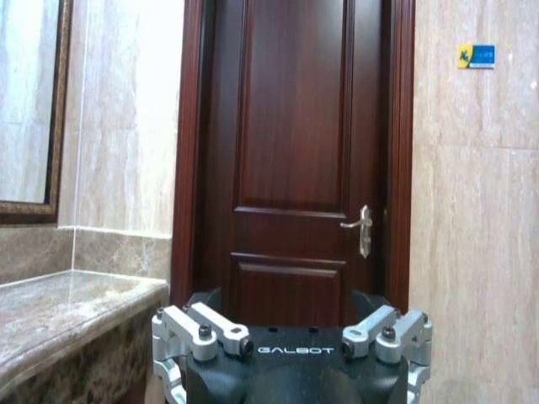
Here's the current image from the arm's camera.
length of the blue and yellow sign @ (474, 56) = 11.8cm
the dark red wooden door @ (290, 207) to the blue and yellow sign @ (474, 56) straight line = 75.8cm
